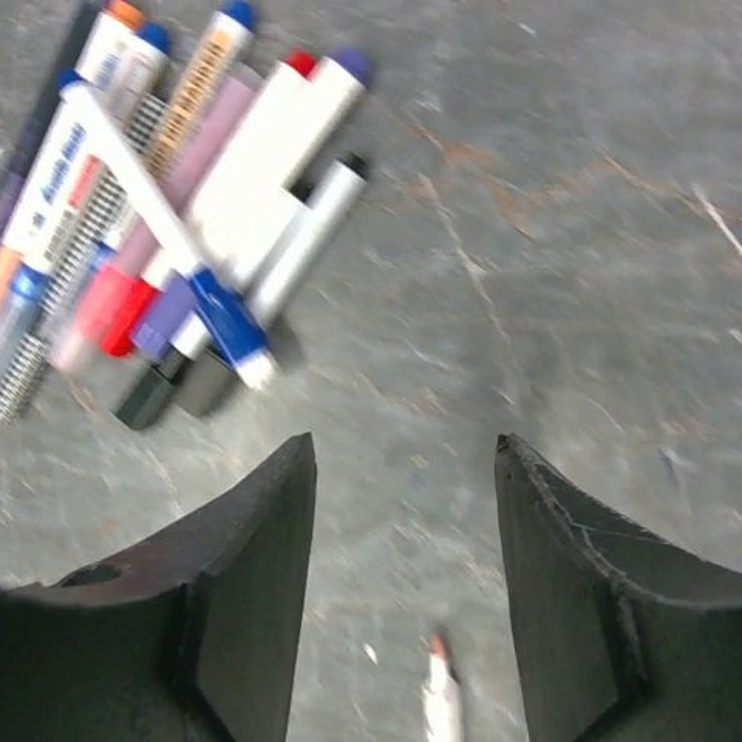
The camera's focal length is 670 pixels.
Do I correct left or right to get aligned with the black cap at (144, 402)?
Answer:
From what I can see, left.
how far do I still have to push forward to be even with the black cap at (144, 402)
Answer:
5.8 cm in the pointing direction.
